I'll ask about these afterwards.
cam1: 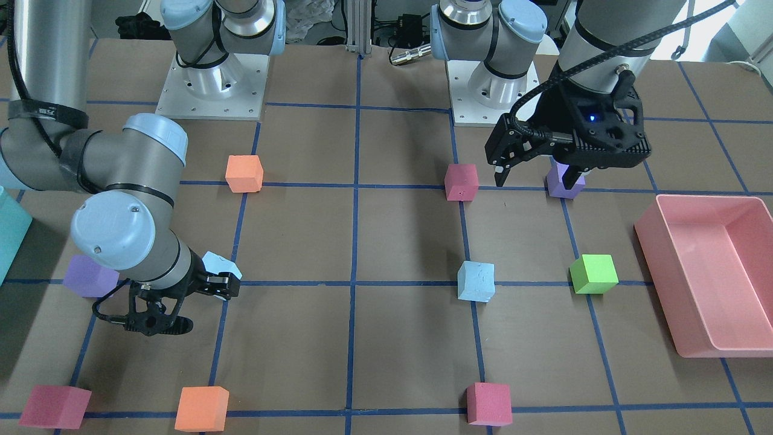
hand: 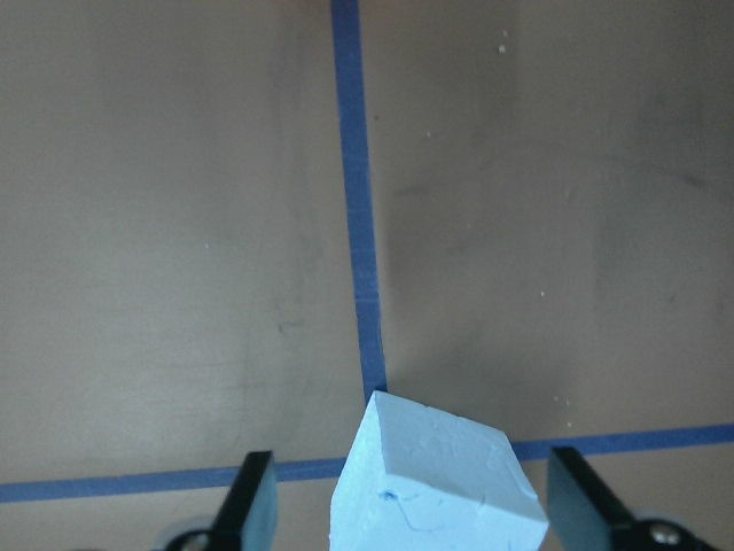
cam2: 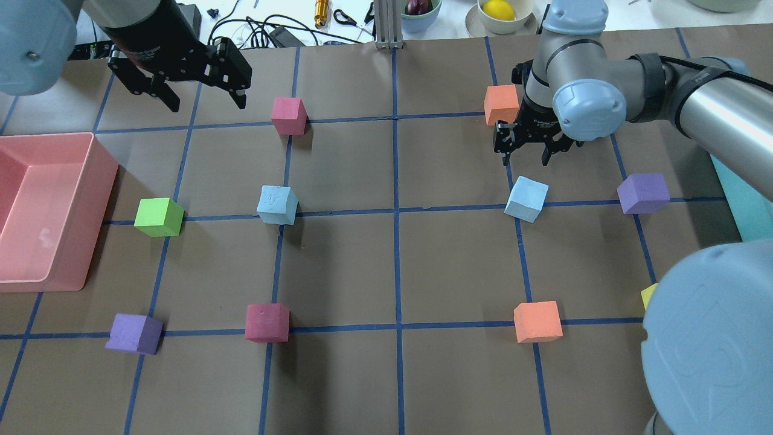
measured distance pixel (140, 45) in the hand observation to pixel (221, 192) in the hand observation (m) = 0.059
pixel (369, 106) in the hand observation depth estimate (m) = 0.198
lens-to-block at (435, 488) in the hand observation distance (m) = 0.173
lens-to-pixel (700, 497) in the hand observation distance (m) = 0.245
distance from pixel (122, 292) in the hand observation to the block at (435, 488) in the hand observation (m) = 0.143
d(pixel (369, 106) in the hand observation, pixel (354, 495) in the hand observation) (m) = 0.142
